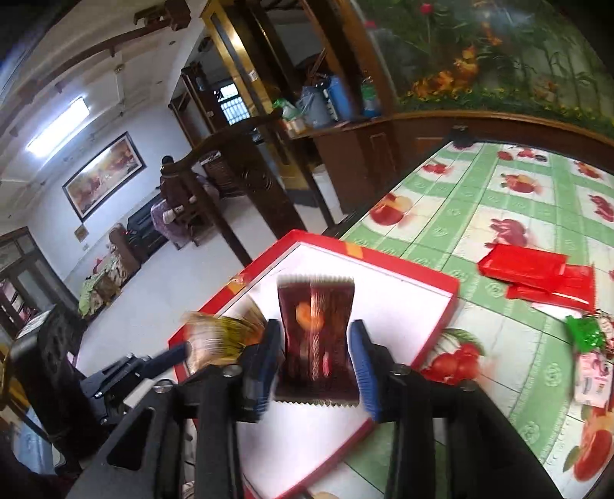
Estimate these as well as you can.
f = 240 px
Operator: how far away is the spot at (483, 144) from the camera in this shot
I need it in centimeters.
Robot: 46.5 cm
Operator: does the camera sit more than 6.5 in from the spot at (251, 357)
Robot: No
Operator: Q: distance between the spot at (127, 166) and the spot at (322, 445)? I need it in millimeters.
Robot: 5285 mm
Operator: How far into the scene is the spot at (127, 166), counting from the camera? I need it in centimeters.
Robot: 329.9 cm
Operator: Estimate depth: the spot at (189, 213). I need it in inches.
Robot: 109.8 in
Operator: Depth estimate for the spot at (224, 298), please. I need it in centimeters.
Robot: 32.4 cm
